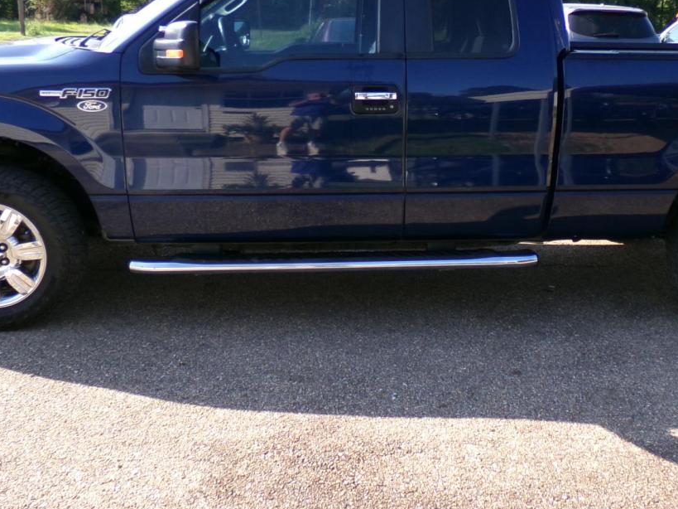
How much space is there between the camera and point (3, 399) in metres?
3.49

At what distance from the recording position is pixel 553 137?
3824mm

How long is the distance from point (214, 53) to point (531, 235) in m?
1.93

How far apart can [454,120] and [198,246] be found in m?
1.50

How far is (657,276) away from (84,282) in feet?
12.2

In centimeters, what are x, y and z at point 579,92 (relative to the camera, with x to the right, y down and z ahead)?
(124, -83, 376)

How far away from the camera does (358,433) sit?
3135 mm

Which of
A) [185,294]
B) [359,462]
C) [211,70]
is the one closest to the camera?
[359,462]

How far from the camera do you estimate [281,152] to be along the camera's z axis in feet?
12.6

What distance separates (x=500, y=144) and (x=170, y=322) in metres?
2.03

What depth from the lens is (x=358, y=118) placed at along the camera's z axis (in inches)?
149

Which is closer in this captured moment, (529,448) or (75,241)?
(529,448)

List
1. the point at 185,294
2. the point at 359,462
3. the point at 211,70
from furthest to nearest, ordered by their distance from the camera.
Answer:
the point at 185,294 → the point at 211,70 → the point at 359,462

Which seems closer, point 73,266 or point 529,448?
point 529,448

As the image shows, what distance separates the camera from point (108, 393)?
353 cm

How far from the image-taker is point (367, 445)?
120 inches

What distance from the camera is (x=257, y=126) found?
3803 mm

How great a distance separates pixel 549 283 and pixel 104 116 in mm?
2861

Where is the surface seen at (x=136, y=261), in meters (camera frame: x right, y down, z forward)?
(-1.01, 0.03, 3.94)

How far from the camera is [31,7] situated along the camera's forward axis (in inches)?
1864

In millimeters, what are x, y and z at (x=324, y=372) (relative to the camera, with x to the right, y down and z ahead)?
(-60, 550, 3667)

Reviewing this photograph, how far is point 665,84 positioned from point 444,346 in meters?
1.78

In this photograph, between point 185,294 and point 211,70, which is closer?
point 211,70
